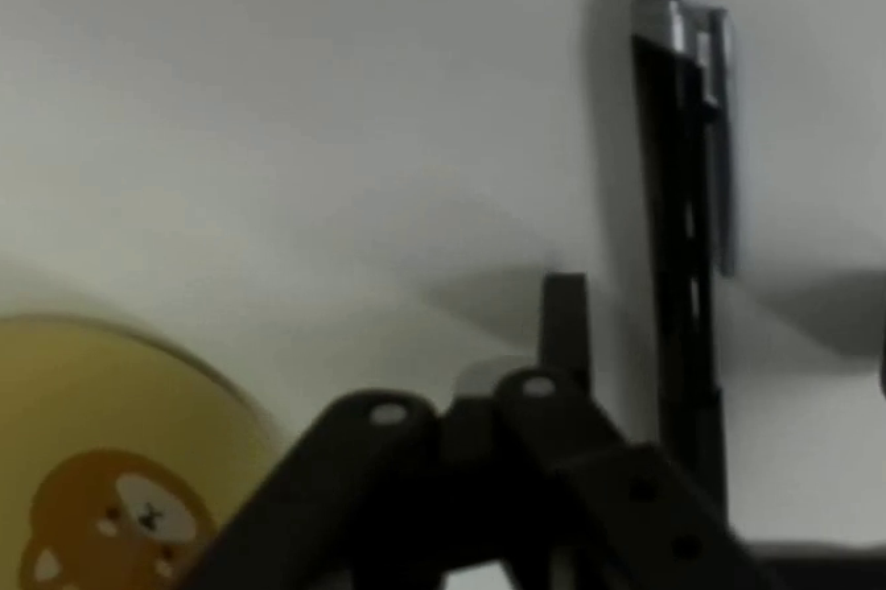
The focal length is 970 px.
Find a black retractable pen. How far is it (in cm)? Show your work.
Position in the image: (679, 31)
Edges: (648, 213), (733, 212)
Apparent size = √((733 − 648)² + (213 − 212)²) = 85 px
Actual size ≈ 1.4 cm
Depth = focal length × actual size / apparent size = 970 × 1.4 / 85 = 16.0 cm
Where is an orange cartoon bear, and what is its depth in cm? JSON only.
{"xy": [122, 523], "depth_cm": 13.7}
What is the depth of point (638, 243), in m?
0.17
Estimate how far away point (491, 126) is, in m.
0.16
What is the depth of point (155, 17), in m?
0.15
